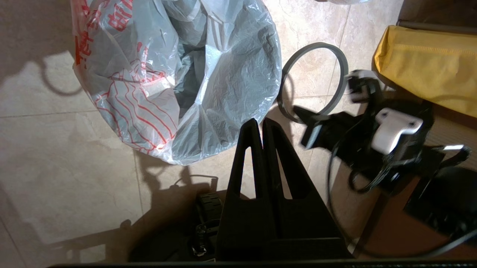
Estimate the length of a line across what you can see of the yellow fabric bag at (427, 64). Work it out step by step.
True size ≈ 19.0 cm
Endpoints: (423, 98), (432, 31)
Size in the image = √((432 - 423)² + (98 - 31)²) = 68 px
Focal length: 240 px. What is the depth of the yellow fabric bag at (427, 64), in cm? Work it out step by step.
Distance = focal length × true size / size in the image = 240 × 19.0 / 68 = 67.1 cm
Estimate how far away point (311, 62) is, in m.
0.71
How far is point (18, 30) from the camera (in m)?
0.44
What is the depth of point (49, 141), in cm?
54.5
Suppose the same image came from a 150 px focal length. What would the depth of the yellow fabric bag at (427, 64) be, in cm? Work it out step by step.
Distance = focal length × true size / size in the image = 150 × 19.0 / 68 = 41.9 cm
